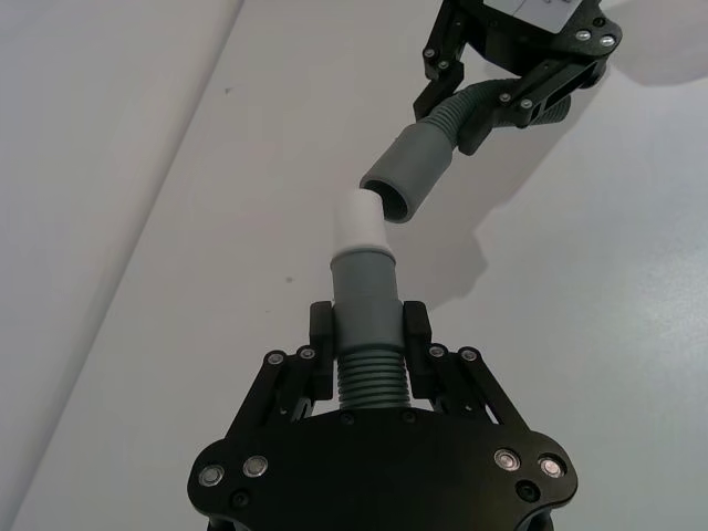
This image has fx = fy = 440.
What's the distance from my viewpoint to the spot at (655, 35)? Use cm. Number only.
=> 36.5
what depth is the spot at (665, 301) at
Use cm. Number only.
=> 27.3
how far away is the spot at (441, 315) from the camera in this shot
Use cm. Number only.
=> 29.8
Are the camera and the spot at (455, 299) separated by more than 71 cm? Write 1 for yes and 0 for no.
=> 0
How much farther than the spot at (397, 325) is the spot at (147, 480) from the camera? Use cm. Number only.
=> 12.4
What's the distance from my viewpoint to the spot at (353, 63)? Use cm. Number only.
=> 45.5
